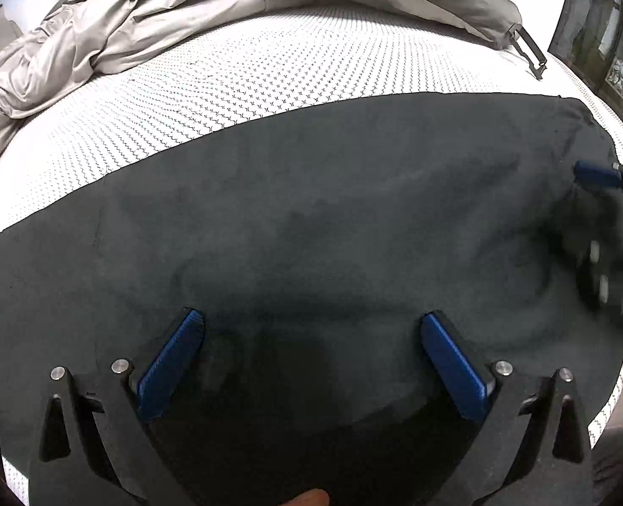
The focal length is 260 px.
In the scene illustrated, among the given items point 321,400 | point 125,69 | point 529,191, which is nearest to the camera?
point 321,400

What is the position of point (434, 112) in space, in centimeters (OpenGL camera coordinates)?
(9.7, 11.0, -16.6)

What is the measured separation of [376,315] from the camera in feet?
0.382

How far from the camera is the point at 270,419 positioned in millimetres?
98

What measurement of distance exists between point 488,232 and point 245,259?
0.141 m

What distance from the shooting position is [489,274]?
0.122 m

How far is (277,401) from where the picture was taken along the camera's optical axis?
0.102 meters

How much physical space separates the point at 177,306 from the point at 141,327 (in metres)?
0.025

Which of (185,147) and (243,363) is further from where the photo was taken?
(185,147)

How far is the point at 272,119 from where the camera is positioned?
0.536 feet

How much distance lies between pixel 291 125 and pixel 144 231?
0.387 feet

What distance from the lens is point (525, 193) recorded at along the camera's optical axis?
14.0cm

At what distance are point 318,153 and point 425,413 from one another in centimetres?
15.4

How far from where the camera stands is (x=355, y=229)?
0.132m

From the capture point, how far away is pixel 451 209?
0.447 feet

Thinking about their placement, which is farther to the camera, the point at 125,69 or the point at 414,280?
the point at 125,69

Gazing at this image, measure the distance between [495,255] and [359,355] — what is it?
0.327 feet

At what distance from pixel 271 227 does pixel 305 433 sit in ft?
0.336

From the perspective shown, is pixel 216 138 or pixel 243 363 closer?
pixel 243 363

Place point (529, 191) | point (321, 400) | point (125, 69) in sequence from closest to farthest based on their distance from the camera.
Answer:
point (321, 400) < point (529, 191) < point (125, 69)

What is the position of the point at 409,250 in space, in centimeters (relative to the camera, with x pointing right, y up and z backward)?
(5.1, 0.1, -12.8)

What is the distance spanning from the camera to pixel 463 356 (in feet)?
0.254

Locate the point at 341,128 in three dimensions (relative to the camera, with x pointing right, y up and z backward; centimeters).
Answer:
(2.0, 8.3, -15.9)
